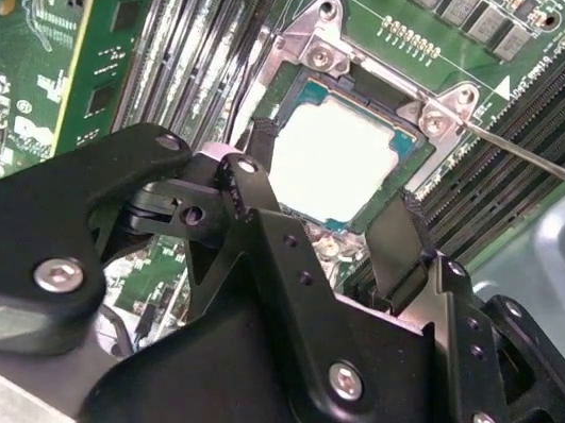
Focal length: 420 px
Which is the closer of the two, the spot at pixel [431, 406] or the spot at pixel [403, 248]?
=> The spot at pixel [431, 406]
Is the spot at pixel [477, 317] located more distant from the camera compared to the spot at pixel [23, 140]? (Y/N)
=> N
Tell me the distance from the viewpoint to the spot at pixel [122, 238]. Use cm.
=> Approx. 9.5 centimetres
What is the depth value of the spot at pixel [546, 187], in cm?
=> Approx. 16.0 centimetres
Tell me the distance from the viewpoint to the spot at pixel [117, 53]. Use cm.
=> Approx. 13.1 centimetres
